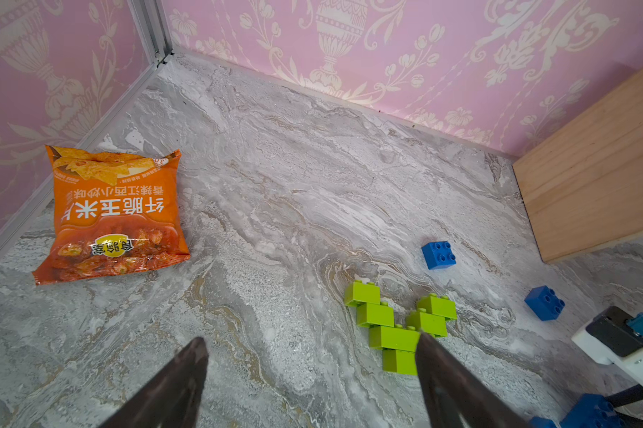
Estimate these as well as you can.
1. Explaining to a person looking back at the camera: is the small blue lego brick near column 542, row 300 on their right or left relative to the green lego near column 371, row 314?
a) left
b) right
a
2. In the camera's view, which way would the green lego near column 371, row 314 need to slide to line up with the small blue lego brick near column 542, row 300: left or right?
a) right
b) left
a
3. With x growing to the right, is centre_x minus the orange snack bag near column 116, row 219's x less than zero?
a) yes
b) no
b
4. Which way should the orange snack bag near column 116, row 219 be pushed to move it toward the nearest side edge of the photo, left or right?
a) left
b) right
a
